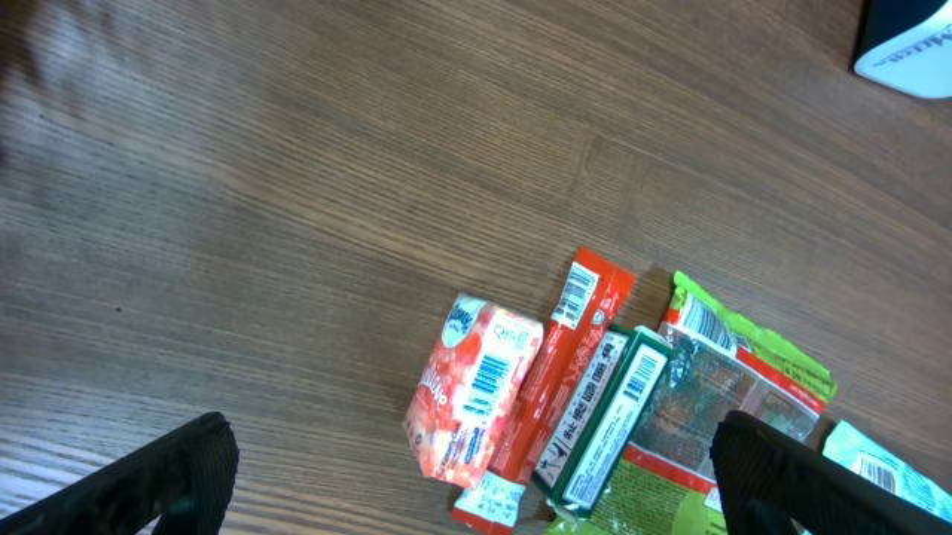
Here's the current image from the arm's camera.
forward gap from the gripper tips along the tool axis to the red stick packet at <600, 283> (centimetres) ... 15.4
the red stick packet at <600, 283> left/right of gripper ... right
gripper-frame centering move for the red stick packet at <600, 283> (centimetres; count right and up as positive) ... 6.5, -4.6
